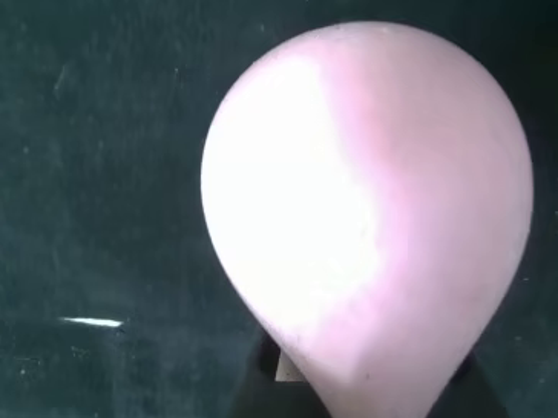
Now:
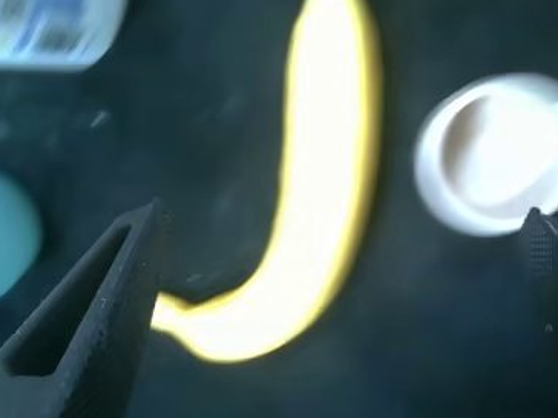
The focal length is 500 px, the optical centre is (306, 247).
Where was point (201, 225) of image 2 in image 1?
out of view
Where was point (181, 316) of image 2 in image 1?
out of view
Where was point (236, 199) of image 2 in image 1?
out of view
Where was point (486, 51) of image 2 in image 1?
out of view
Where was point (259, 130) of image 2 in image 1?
out of view
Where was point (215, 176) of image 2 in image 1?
out of view
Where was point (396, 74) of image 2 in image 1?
out of view
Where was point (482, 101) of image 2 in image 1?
out of view
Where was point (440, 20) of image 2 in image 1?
out of view
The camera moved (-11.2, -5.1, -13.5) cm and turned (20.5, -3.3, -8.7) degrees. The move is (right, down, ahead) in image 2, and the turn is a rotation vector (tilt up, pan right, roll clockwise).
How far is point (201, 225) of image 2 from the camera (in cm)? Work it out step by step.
In image 1: out of view, so can't triangulate
Depth by eye ~ 24.5 cm
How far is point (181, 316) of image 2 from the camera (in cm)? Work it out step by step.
In image 1: out of view, so can't triangulate
Depth by eye ~ 24.5 cm
